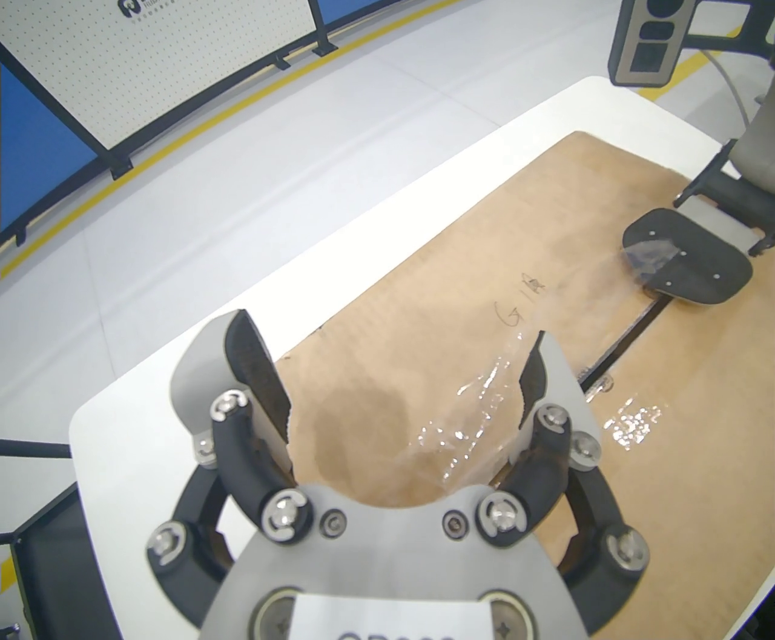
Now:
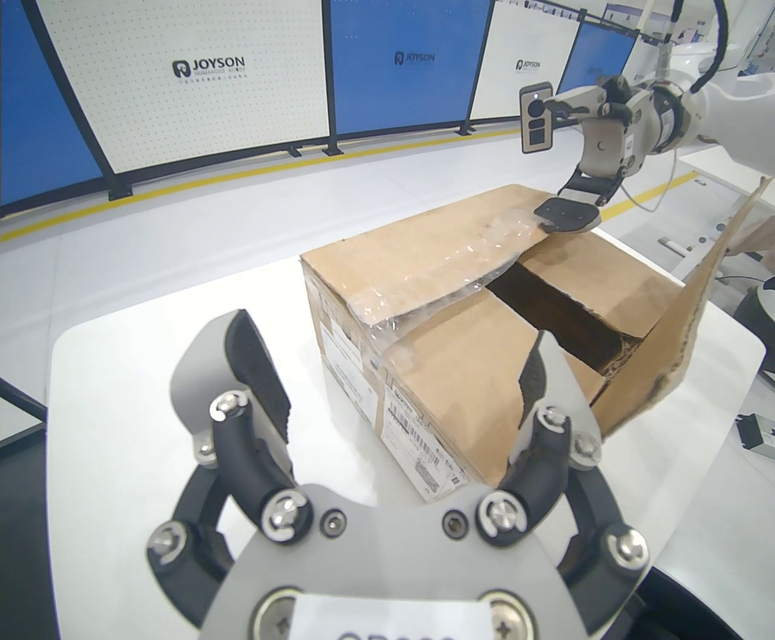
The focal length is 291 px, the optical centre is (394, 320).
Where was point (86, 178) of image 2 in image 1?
[83, 163]
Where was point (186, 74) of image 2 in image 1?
[136, 10]
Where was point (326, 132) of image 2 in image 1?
[311, 26]
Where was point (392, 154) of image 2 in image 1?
[398, 32]
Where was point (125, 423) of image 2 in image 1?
[150, 518]
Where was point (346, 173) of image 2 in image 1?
[344, 74]
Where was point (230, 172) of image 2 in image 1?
[219, 111]
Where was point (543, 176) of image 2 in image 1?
[598, 24]
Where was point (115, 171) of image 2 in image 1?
[107, 147]
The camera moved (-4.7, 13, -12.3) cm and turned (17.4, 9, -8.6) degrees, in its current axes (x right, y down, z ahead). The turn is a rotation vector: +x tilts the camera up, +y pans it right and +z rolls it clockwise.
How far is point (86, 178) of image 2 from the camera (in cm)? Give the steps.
Match in image 1: (83, 163)
Lens distortion: too large to triangulate
Depth by eye ≈ 159.8 cm
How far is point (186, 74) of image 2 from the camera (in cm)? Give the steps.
Match in image 1: (136, 10)
Lens distortion: too large to triangulate
Depth by eye ≈ 156.4 cm
